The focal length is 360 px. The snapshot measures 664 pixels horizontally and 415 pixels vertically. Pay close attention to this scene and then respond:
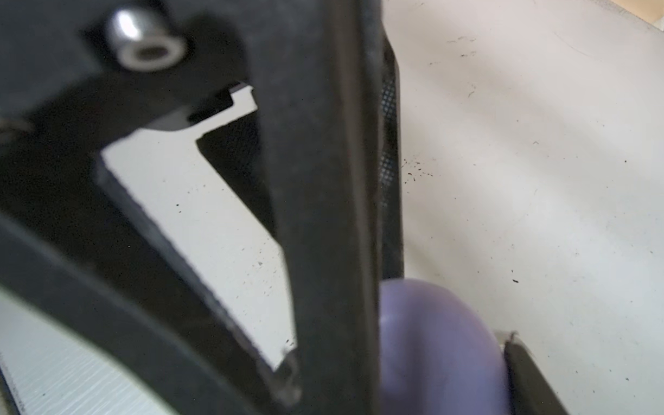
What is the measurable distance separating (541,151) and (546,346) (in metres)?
0.171

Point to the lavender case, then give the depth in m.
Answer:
[439, 385], 0.081 m

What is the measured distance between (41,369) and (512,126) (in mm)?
392

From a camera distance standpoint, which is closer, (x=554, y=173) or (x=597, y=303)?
(x=597, y=303)

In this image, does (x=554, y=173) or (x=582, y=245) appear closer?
(x=582, y=245)

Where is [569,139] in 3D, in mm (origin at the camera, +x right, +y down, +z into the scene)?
(242, -64, 331)

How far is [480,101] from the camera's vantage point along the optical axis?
35.5 cm

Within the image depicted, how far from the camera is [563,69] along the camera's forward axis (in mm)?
381

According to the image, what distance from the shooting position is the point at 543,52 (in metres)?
0.397

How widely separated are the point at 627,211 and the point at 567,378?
161 millimetres

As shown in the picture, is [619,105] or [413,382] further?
[619,105]

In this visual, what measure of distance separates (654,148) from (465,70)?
215 mm

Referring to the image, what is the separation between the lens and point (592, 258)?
273 millimetres

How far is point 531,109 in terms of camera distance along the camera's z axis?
350mm

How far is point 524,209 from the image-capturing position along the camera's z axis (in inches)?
11.63

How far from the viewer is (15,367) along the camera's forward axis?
0.853 ft

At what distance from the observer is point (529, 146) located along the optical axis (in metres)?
0.327

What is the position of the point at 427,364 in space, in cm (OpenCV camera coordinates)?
(2.2, 3.3, 8.3)
